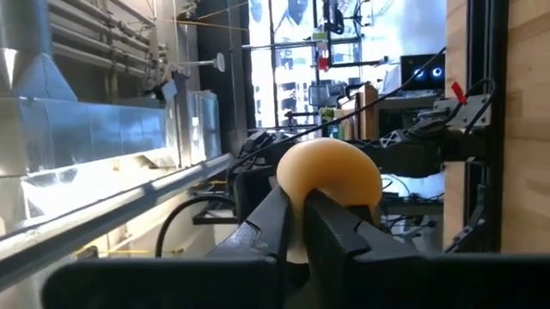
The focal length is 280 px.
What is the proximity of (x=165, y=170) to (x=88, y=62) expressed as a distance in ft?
4.94

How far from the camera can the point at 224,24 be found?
435.9 cm

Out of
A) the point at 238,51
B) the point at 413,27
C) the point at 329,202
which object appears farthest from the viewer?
the point at 238,51

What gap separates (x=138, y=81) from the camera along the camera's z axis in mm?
3000

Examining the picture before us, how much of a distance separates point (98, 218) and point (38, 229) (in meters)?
0.31

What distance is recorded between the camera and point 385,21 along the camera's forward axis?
3.47 metres

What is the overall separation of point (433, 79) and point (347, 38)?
244.2cm

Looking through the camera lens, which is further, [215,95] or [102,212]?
[215,95]

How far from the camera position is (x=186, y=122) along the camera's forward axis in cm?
349.8

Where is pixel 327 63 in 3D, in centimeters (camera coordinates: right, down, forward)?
(79.0, -126.0, 395.3)

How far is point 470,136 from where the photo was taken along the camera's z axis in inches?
17.73

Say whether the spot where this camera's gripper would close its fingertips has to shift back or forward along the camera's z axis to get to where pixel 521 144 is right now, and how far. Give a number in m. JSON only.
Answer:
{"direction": "forward", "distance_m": 0.291}

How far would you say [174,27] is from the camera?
12.618 feet

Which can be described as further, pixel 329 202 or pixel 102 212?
pixel 102 212

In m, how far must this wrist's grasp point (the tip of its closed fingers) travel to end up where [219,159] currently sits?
3.81

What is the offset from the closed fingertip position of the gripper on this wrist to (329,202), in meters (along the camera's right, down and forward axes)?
(0.007, -0.003, -0.021)

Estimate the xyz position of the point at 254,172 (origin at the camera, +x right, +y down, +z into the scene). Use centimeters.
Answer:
(-1.5, 1.6, 24.1)

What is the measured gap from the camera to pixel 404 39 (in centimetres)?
295.6

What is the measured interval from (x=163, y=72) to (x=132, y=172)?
120.1 cm

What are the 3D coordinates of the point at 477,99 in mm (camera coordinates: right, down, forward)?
(337, -87, 454)

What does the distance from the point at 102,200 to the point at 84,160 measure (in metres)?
0.30

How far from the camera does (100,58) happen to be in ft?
8.08

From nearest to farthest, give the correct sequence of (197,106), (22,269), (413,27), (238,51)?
(22,269) < (413,27) < (197,106) < (238,51)

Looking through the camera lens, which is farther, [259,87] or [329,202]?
[259,87]

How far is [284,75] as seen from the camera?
170.60 inches

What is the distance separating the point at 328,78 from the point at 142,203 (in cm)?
301.3

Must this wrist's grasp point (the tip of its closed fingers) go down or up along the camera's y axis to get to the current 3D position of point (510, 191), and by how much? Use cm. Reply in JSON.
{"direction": "down", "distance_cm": 4.1}
